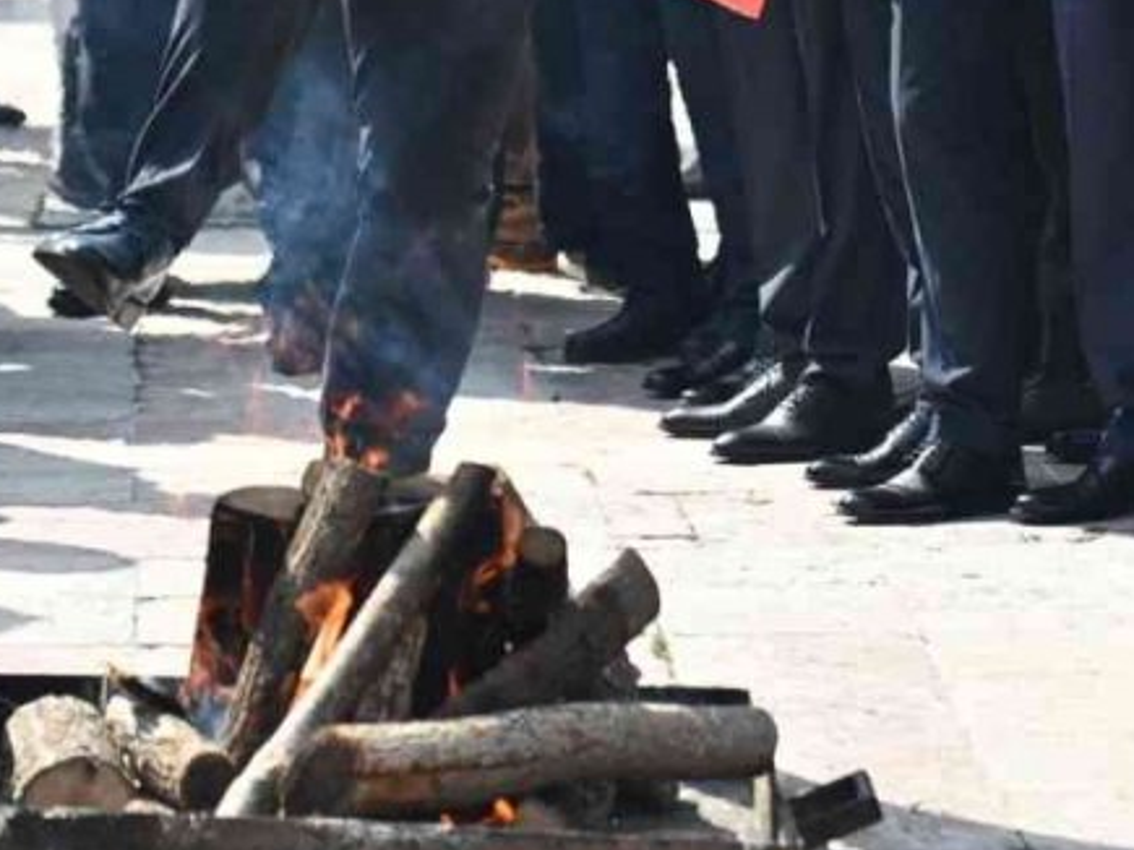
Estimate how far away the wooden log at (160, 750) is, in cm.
609.4
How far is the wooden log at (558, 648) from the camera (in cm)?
632.0
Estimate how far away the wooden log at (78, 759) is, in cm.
604.7
